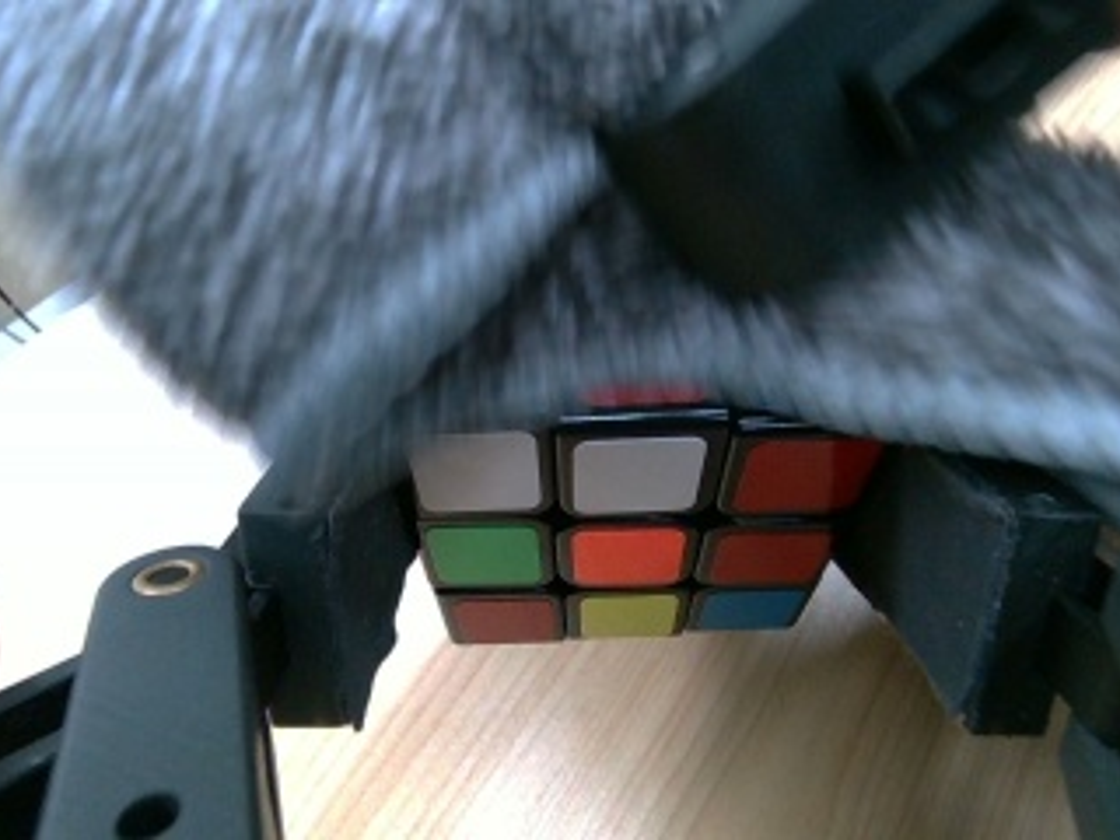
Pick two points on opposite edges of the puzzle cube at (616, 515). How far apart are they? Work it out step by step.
Actual span ≈ 6.5 cm
Edge pixels: (422, 528), (855, 500)
Span in the image = sqrt((855 - 422)^2 + (528 - 500)^2) = 434 px
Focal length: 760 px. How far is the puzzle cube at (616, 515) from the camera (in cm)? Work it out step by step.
Distance = focal length * actual span / span in the image = 760 * 6.5 / 434 = 11.4 cm
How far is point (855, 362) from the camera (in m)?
0.069
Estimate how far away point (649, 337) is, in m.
0.070
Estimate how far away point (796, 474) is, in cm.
10.9
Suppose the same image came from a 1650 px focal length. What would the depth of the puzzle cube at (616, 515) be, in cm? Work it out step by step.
Distance = focal length * actual span / span in the image = 1650 * 6.5 / 434 = 24.7 cm
